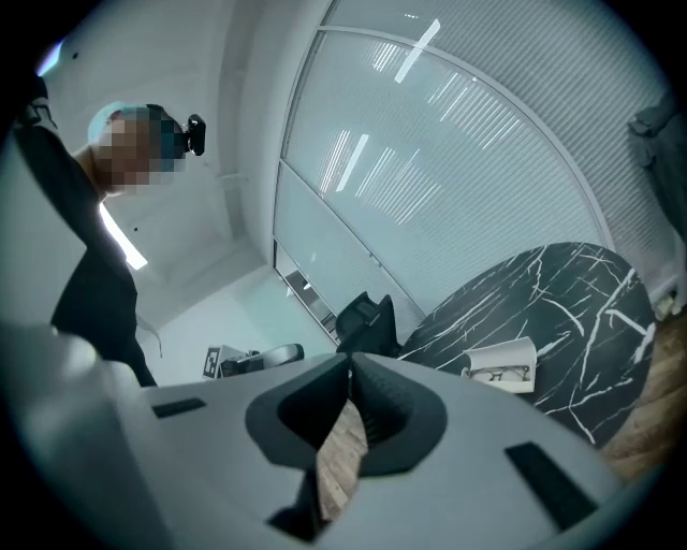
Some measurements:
point <384, 241> z-depth: 0.97 m
3D dist point <291, 277> to point <384, 241>: 2.28 m
point <258, 205> distance from lens: 2.03 m
point <442, 231> camera depth: 0.71 m
shallower of point <217, 170> and point <240, 226>: Point <217, 170>
